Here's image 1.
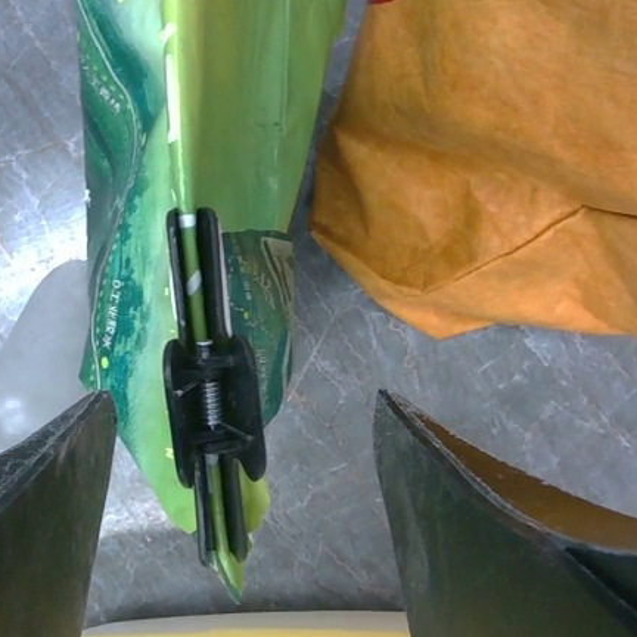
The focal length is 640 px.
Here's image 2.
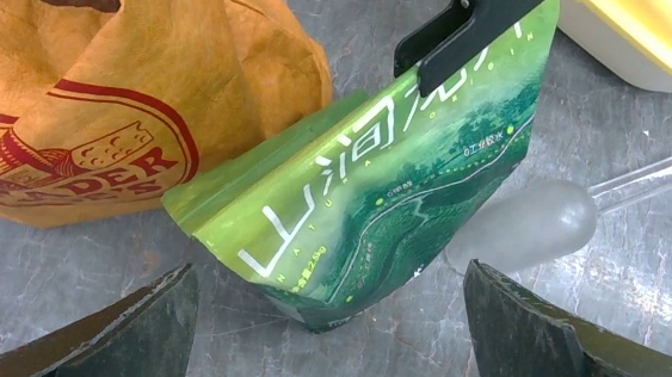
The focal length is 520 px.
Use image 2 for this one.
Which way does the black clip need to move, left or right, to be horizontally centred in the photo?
Left.
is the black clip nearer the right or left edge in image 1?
Left.
